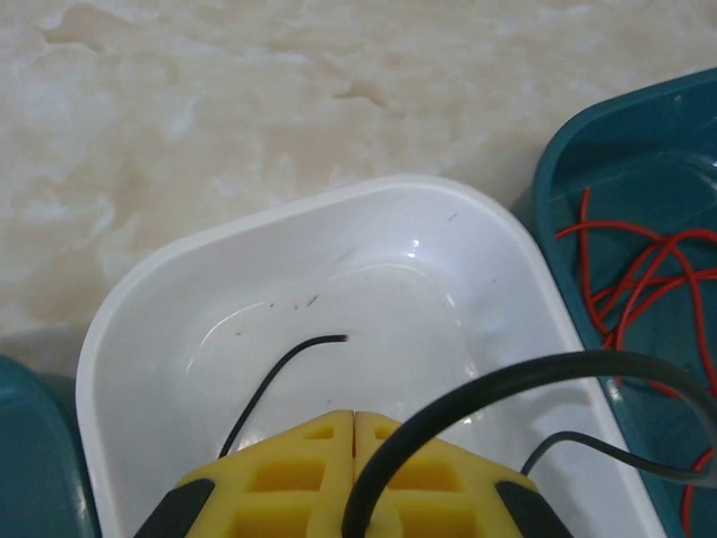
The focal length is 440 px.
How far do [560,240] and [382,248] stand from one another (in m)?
0.095

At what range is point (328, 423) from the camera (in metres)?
0.084

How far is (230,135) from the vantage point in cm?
23.0

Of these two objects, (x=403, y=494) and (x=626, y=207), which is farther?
(x=626, y=207)

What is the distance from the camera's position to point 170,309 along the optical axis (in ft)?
0.557

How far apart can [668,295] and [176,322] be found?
0.777 ft

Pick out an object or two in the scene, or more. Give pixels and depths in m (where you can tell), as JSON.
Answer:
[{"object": "white bin", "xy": [280, 219], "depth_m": 0.154}, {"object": "red cables", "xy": [639, 269]}, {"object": "held black cable", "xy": [527, 370]}]

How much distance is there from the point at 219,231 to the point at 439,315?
112 millimetres

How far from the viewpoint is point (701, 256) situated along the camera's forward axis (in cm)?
22.7

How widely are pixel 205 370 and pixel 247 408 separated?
26 mm

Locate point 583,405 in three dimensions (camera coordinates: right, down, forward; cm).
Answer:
(8.1, 4.6, 15.2)

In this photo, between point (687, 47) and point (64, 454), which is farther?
point (687, 47)

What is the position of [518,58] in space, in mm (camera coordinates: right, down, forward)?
(96, -123, 251)

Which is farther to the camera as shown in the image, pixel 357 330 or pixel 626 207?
pixel 626 207

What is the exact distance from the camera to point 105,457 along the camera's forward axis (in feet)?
0.441

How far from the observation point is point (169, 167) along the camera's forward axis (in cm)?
22.4

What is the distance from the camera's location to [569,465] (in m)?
0.170

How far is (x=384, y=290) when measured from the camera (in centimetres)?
21.3
